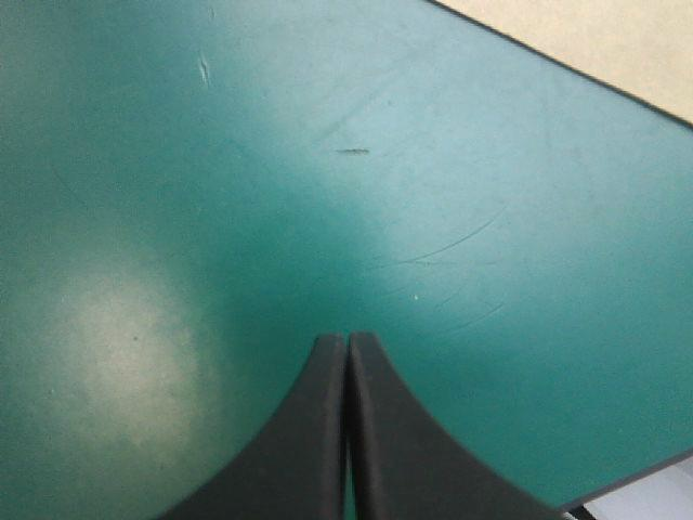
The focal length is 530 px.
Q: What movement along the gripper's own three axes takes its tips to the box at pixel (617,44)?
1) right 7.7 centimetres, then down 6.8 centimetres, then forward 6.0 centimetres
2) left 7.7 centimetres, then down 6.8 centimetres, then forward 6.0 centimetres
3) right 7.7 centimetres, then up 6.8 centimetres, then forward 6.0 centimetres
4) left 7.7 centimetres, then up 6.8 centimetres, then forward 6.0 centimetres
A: 3)
